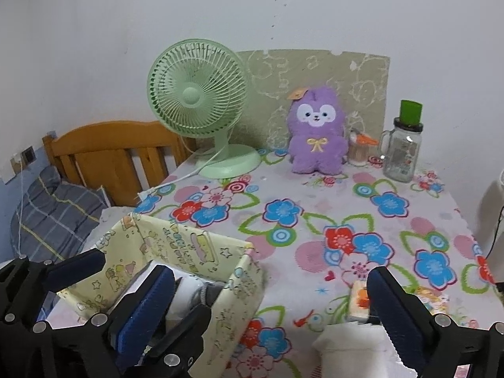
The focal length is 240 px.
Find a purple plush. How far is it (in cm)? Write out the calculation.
Pixel: (319, 144)
Endpoints: (290, 132), (343, 130)
Size in the image = √((343 − 290)² + (132 − 130)²) = 53 px
True size ≈ 12.6 cm
Depth = focal length × true size ÷ size in the image = 240 × 12.6 ÷ 53 = 57.1 cm
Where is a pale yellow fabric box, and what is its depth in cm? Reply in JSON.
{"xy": [137, 240], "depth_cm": 31.1}
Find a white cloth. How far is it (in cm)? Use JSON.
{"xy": [354, 351], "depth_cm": 20.9}
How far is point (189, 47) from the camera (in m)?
0.375
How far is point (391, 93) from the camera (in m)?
0.538
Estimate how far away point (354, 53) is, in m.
0.505
